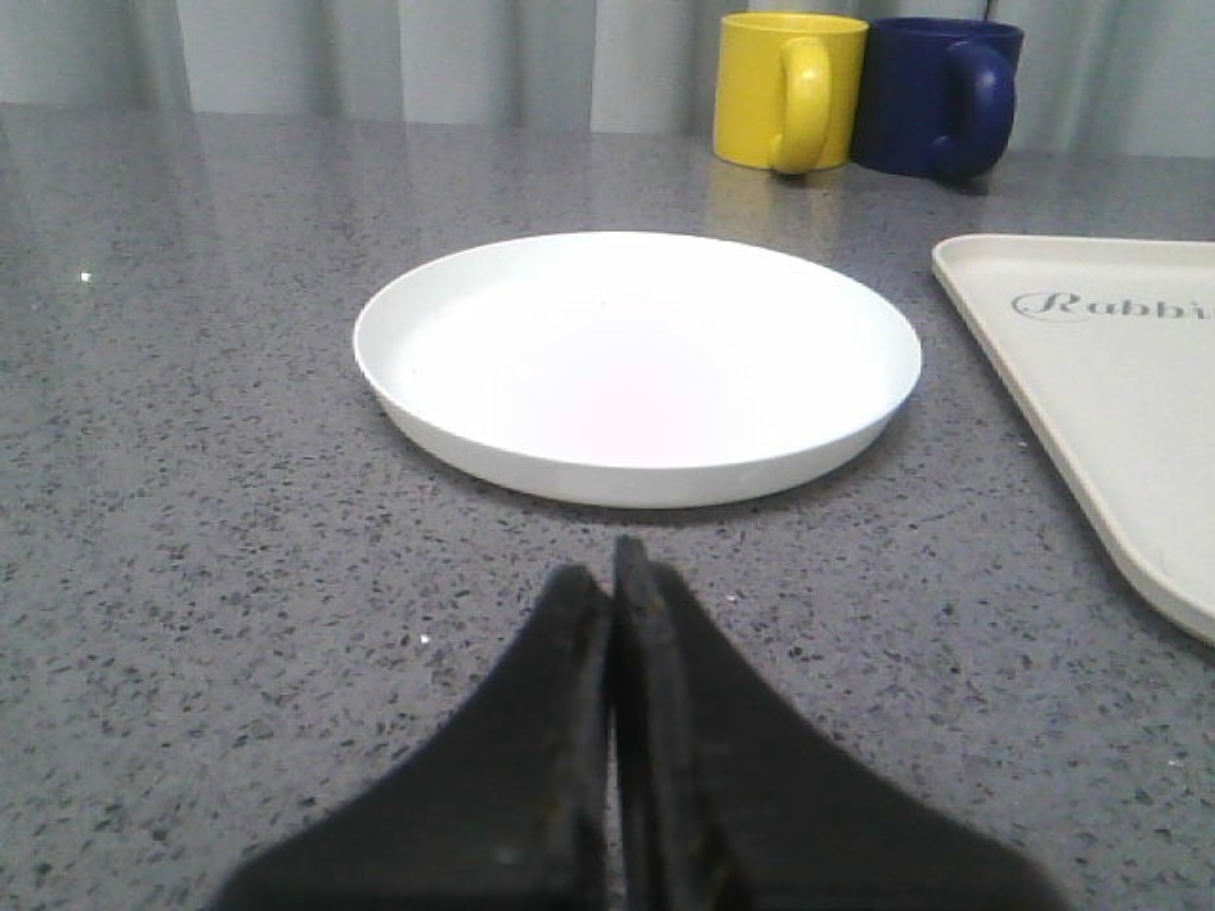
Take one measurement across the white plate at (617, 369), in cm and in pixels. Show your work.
Real size ~ 17.0 cm
Edge pixels: (358, 359), (916, 380)
Size in the image = sqrt((916 - 358)**2 + (380 - 359)**2) = 558 px
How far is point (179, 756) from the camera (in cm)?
17.5
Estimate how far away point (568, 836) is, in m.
0.065
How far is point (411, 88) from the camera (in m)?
0.660
